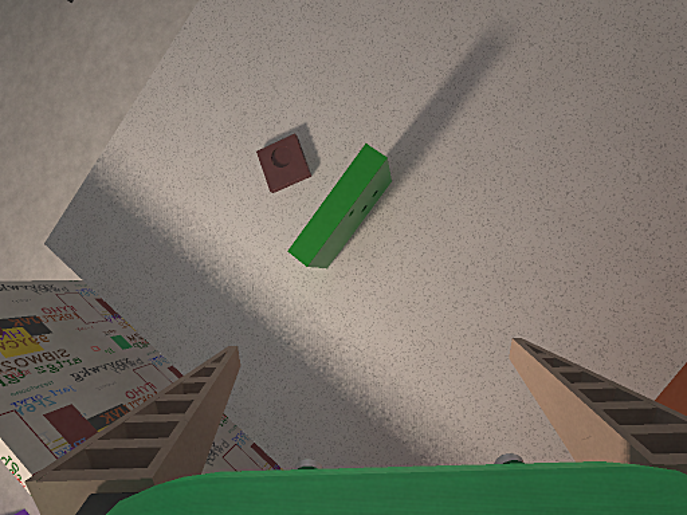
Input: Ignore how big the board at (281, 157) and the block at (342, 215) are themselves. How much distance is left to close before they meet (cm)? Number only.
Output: 8.1
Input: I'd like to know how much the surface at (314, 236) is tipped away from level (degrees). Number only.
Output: 0
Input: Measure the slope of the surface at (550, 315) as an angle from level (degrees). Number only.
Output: 0
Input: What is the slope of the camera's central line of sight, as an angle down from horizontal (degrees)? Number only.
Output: 78
